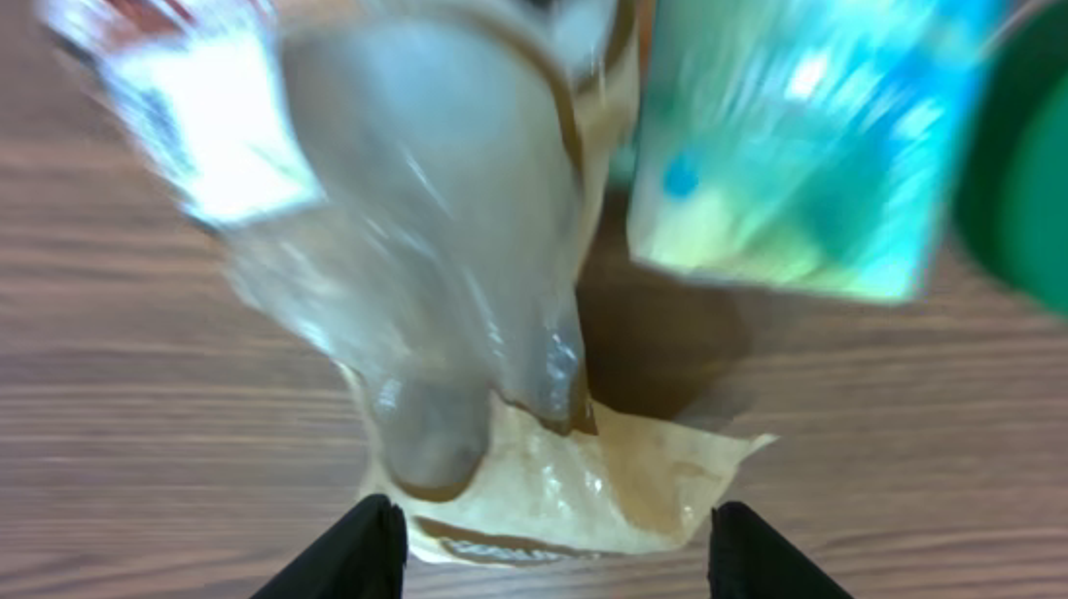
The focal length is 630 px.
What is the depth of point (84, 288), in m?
0.202
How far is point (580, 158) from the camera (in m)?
0.129
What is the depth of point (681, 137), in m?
0.112
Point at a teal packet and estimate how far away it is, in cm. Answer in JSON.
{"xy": [821, 47], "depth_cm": 10.3}
